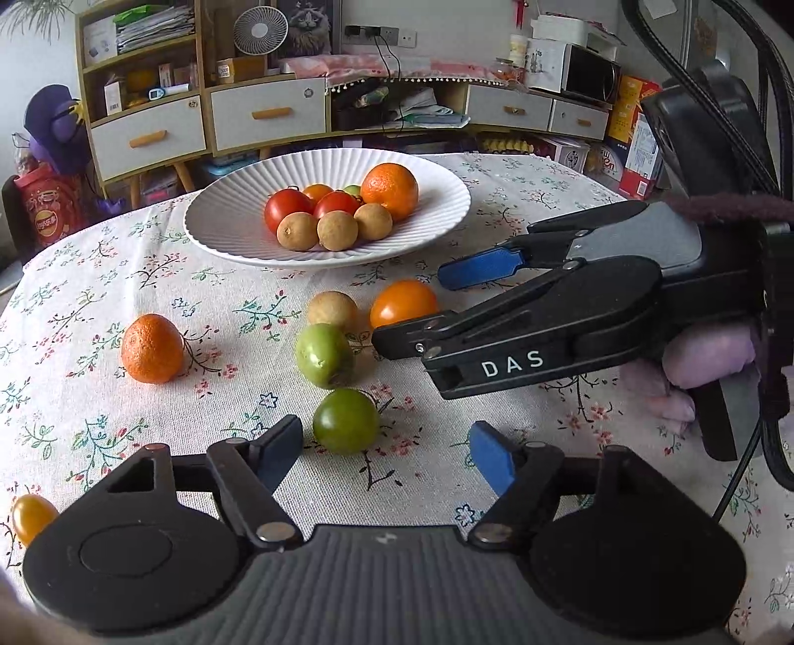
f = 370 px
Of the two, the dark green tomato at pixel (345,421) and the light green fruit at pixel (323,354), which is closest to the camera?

The dark green tomato

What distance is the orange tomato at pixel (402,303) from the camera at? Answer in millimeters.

Roughly 187 millimeters

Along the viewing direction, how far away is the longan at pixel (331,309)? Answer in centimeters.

Roughly 18.9 centimeters

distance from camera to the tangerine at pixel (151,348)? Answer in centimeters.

Roughly 15.6 centimeters

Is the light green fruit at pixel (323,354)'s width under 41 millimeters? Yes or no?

Yes

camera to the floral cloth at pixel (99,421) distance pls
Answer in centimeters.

Roughly 14.8 centimeters

